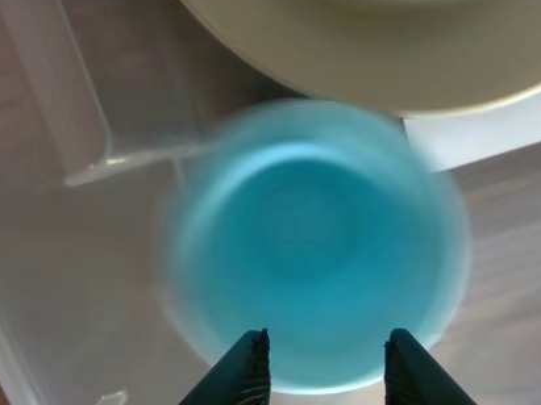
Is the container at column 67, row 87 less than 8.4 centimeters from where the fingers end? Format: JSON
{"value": false}

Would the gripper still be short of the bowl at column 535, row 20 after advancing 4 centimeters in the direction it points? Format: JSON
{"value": true}

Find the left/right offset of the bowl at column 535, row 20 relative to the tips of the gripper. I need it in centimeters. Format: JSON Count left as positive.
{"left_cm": -7.5}

